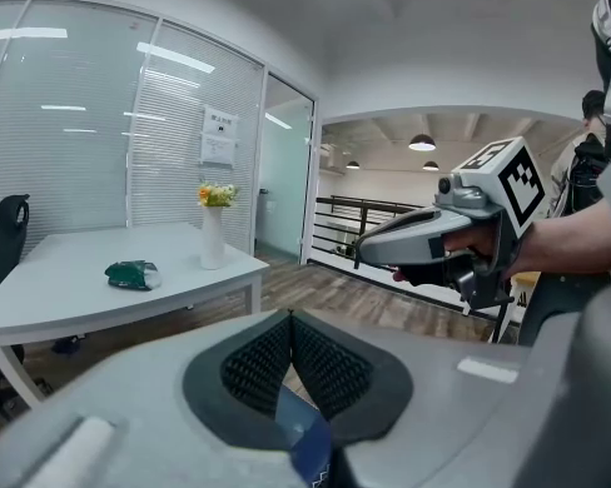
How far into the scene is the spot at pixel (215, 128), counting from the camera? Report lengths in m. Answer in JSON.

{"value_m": 1.31}

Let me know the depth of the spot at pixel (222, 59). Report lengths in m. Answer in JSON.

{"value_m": 1.11}

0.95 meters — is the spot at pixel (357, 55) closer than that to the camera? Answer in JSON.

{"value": false}

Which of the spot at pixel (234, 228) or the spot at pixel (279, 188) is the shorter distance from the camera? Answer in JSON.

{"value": "spot at pixel (234, 228)"}

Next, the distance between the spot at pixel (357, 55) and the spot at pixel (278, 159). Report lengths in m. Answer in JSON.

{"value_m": 1.95}

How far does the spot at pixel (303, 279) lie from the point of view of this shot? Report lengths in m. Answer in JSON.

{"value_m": 2.35}

